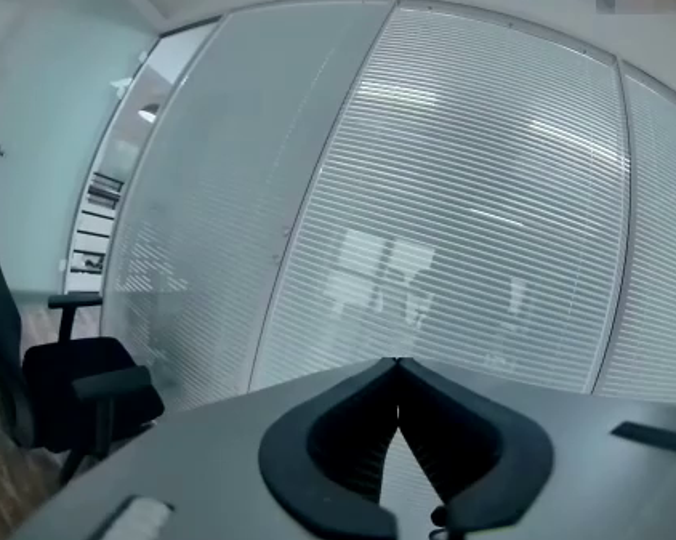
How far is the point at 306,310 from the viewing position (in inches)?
30.93

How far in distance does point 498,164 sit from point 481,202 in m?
0.152

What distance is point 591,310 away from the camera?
1.639ft

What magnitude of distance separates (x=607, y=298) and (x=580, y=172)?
0.441 metres

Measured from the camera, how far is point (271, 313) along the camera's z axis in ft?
2.708

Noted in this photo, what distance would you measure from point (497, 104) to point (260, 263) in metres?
1.009

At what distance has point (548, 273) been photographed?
0.553 m

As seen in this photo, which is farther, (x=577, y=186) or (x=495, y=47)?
(x=495, y=47)

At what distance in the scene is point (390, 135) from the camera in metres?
0.720

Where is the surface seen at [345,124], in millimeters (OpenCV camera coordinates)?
(9, -518, 772)

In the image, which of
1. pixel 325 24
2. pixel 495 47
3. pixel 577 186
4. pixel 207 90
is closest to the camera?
pixel 577 186

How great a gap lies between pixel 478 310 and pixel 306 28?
1456 millimetres

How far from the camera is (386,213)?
71.5cm

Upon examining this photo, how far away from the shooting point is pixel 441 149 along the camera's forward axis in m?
0.665

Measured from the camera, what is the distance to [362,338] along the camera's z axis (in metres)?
0.726

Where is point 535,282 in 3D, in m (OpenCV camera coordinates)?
(0.576, 0.054, 0.567)

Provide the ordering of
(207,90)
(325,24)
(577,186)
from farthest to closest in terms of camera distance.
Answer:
(207,90)
(325,24)
(577,186)

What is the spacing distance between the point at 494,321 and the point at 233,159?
111.8 centimetres

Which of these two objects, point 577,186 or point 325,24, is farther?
point 325,24

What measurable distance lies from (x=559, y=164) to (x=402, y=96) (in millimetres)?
606

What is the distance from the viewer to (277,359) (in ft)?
2.670

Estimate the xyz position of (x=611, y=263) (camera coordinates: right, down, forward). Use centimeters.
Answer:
(86.3, 1.0, 47.6)

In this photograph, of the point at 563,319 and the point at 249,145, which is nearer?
the point at 563,319
